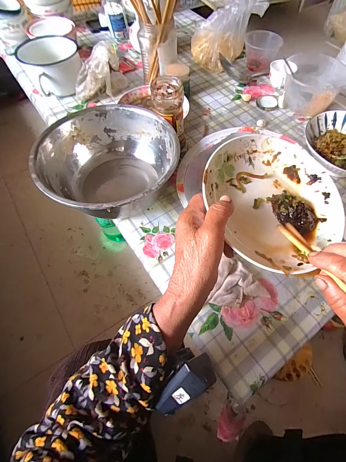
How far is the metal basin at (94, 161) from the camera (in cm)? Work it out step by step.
Endpoints: (29, 161), (179, 161)
Physical span ~ 29.4 cm
Span in the image = 179 - 29 = 150 px
Focal length ~ 240 px
Depth = focal length * physical span / span in the image = 240 * 29.4 / 150 = 47.0 cm
